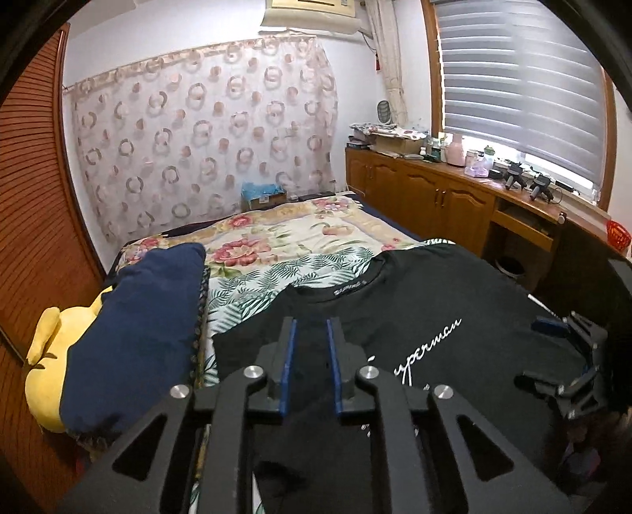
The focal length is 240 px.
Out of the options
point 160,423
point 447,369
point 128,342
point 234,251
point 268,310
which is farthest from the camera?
point 234,251

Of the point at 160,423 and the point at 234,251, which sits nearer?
the point at 160,423

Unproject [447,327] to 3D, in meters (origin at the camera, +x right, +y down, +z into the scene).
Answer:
(0.188, 0.091, 0.298)

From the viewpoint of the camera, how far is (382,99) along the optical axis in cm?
191.4

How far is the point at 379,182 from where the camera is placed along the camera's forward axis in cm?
189.6

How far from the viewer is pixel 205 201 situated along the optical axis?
1813 mm

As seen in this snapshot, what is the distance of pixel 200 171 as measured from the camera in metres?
1.68

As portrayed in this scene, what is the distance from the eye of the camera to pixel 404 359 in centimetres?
26.6

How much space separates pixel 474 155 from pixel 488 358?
5.037 ft

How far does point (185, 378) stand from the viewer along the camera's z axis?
0.18 meters

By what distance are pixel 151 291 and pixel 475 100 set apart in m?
2.08

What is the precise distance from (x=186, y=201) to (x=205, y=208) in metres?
0.18

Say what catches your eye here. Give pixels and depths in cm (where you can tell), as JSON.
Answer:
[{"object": "yellow plush", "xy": [51, 356]}, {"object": "wooden cabinet", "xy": [435, 190], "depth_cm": 139.6}]

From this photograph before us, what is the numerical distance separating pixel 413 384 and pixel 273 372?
227 mm

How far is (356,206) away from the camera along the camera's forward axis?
1.42 meters

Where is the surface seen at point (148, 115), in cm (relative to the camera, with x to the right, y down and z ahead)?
(-124.0, -110.5, 125.1)

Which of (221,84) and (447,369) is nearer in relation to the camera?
(447,369)

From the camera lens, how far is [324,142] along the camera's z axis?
1.98 meters
